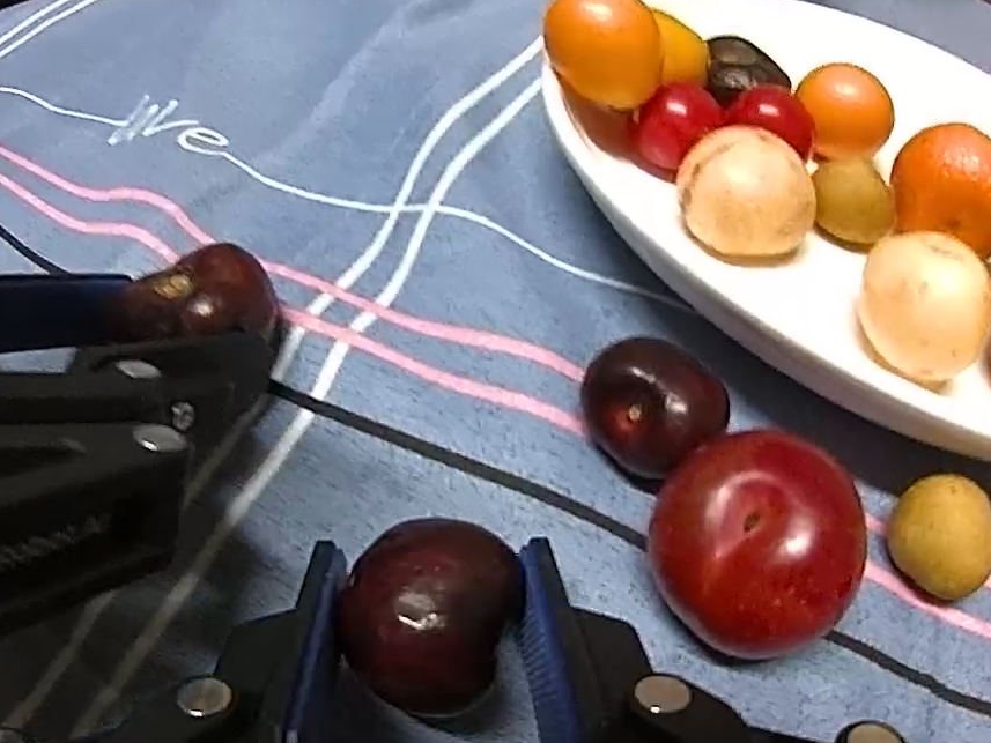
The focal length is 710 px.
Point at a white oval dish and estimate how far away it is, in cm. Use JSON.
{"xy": [791, 334], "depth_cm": 12.9}
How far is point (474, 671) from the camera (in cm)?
10.1
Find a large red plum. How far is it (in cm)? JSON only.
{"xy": [756, 542], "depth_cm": 10.4}
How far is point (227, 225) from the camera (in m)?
0.209
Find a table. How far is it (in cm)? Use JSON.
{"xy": [330, 114], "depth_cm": 24.8}
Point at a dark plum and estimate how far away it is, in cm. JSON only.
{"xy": [428, 631], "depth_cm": 10.0}
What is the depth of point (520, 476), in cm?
14.9
